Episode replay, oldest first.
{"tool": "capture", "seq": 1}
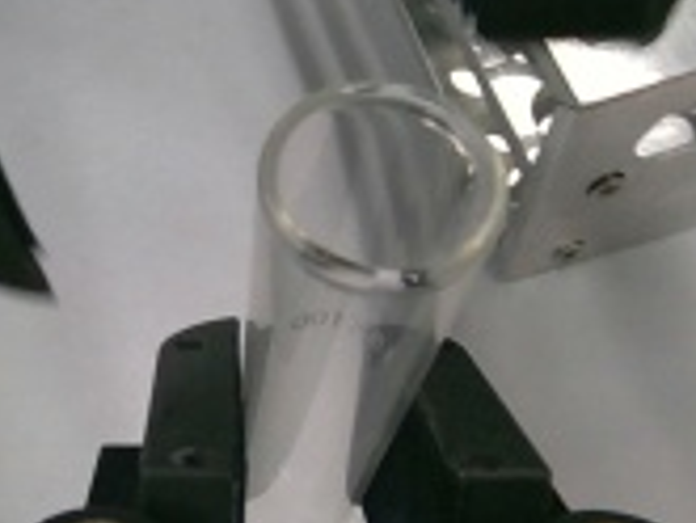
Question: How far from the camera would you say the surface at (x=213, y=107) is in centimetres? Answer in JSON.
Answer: {"result_cm": 26.4}

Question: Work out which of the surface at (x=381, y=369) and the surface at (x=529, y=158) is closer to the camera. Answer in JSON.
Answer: {"result": "surface at (x=381, y=369)"}

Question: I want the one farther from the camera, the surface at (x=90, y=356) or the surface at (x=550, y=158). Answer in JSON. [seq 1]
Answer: {"result": "surface at (x=90, y=356)"}

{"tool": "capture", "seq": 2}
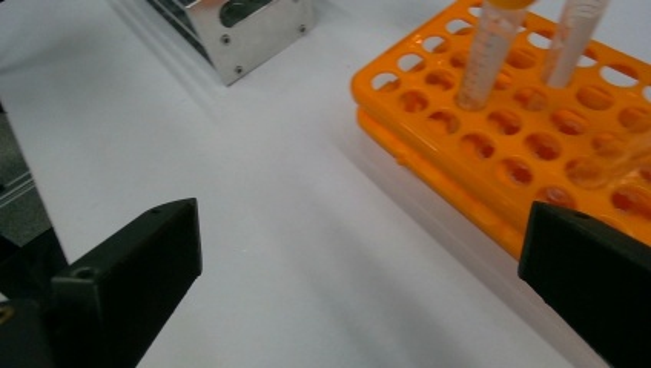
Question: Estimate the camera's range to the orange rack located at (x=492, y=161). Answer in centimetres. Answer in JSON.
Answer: {"result_cm": 16.7}

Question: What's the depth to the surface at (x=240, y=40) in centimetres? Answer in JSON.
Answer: {"result_cm": 27.0}

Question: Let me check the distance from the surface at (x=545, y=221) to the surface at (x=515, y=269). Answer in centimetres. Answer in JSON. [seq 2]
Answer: {"result_cm": 12.7}

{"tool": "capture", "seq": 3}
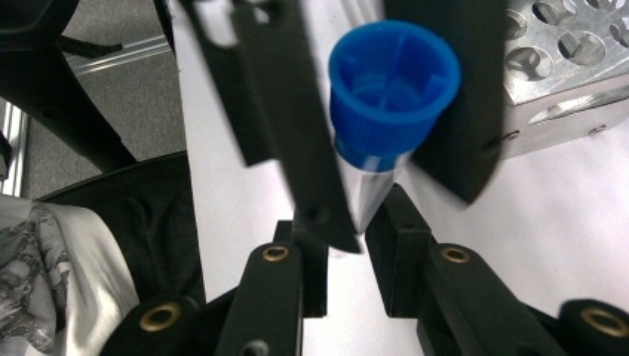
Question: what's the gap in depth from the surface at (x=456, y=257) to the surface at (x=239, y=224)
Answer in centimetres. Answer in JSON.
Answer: {"result_cm": 13.8}

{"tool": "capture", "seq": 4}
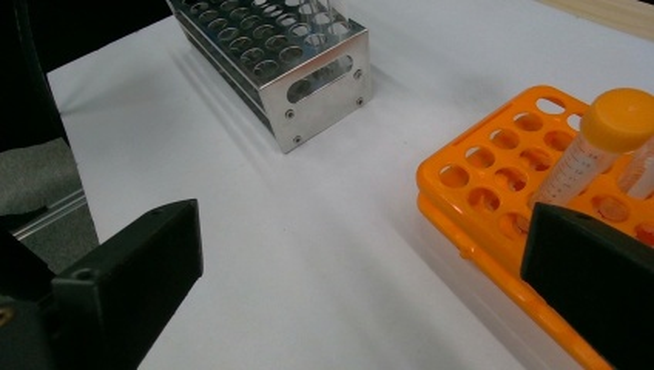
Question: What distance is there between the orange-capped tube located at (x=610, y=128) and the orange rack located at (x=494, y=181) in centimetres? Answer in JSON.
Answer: {"result_cm": 8.7}

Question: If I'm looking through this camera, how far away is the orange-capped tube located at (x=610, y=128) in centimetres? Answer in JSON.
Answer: {"result_cm": 11.3}

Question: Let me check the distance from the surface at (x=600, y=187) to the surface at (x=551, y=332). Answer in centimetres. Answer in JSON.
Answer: {"result_cm": 8.4}

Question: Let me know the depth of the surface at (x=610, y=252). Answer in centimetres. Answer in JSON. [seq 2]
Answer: {"result_cm": 6.5}

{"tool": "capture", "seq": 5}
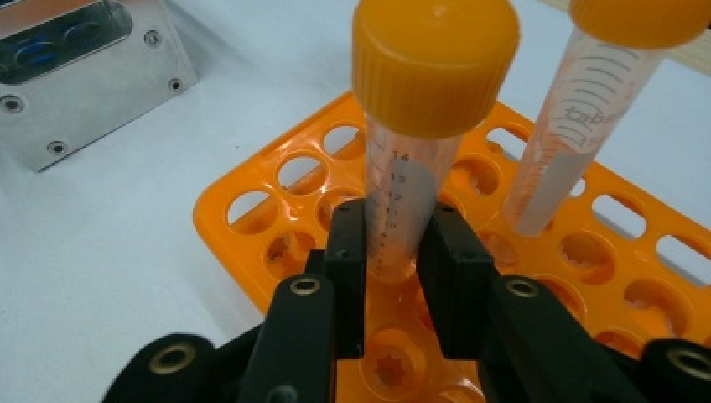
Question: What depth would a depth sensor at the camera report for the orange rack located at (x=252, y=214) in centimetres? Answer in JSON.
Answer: {"result_cm": 12.9}

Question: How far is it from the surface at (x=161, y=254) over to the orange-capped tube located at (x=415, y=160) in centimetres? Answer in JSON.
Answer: {"result_cm": 15.3}

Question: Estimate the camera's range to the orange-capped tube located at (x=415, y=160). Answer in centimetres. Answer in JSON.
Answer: {"result_cm": 5.7}

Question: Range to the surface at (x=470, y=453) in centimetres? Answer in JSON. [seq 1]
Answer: {"result_cm": 7.6}

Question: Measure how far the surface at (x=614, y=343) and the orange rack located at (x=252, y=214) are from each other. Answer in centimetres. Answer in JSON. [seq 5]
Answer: {"result_cm": 12.1}

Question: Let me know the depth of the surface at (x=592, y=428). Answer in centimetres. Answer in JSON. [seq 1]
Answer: {"result_cm": 22.5}

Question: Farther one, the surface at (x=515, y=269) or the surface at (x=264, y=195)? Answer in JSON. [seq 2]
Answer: {"result": "surface at (x=264, y=195)"}

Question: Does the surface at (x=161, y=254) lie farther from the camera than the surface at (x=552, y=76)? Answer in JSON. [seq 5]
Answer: {"result": false}

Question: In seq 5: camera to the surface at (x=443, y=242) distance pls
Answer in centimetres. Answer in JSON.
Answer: {"result_cm": 7.7}

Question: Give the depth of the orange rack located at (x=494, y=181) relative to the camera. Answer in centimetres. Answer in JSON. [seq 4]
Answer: {"result_cm": 19.8}

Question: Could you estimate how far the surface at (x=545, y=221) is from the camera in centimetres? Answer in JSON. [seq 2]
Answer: {"result_cm": 7.9}

